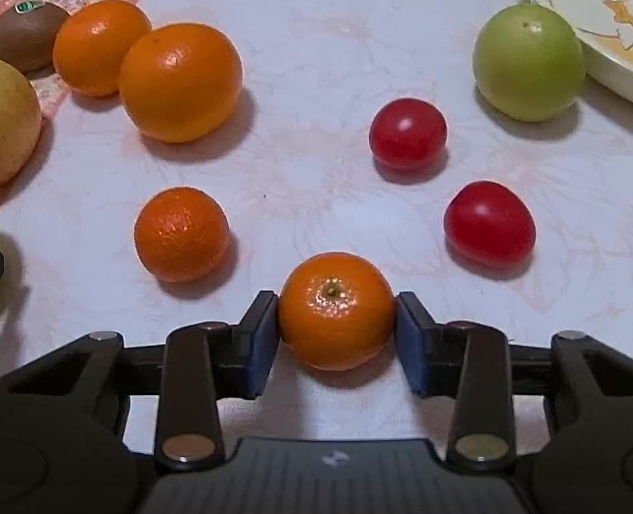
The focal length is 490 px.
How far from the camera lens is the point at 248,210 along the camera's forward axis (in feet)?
0.680

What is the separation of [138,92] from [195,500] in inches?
7.59

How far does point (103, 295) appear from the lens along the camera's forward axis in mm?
192

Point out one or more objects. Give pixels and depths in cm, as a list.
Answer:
- small mandarin (337,309): 13.3 cm

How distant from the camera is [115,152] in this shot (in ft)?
0.758

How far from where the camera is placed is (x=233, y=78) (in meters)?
0.210

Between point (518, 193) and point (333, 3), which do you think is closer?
point (518, 193)

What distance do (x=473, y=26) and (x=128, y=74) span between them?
0.192 m

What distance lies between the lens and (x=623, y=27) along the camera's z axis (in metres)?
0.246

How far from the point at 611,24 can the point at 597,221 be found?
0.156 metres

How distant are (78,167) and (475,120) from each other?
0.644ft

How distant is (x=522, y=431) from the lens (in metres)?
0.144

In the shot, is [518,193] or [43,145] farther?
[43,145]

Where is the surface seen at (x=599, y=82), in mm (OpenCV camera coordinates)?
(155, -90, 229)

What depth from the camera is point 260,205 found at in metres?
0.208

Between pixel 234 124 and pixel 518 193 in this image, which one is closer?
pixel 518 193

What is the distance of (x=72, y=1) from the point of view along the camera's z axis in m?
0.319

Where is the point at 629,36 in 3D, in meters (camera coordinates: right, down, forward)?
(0.193, -0.129, 0.241)
